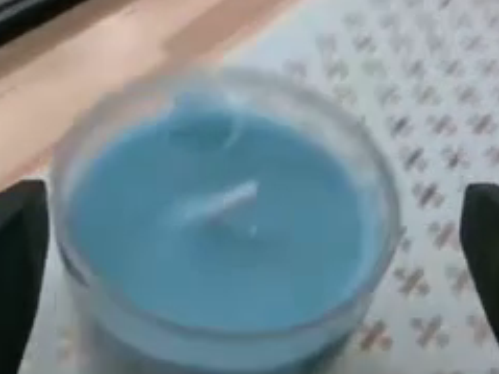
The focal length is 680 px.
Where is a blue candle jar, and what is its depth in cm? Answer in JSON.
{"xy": [222, 237], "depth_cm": 10.0}
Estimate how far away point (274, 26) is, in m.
0.20
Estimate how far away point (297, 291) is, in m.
0.10
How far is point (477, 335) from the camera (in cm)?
13.1
